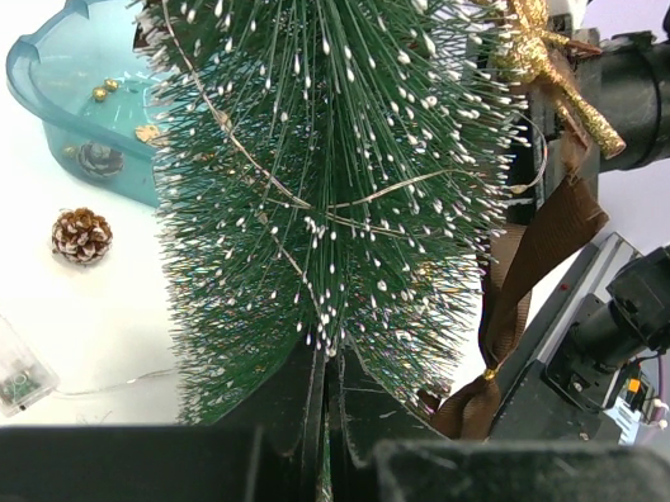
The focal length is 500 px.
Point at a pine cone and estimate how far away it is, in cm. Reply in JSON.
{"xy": [80, 233], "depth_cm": 37.7}
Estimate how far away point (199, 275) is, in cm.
13.4
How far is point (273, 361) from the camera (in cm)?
13.9
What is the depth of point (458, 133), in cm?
11.6
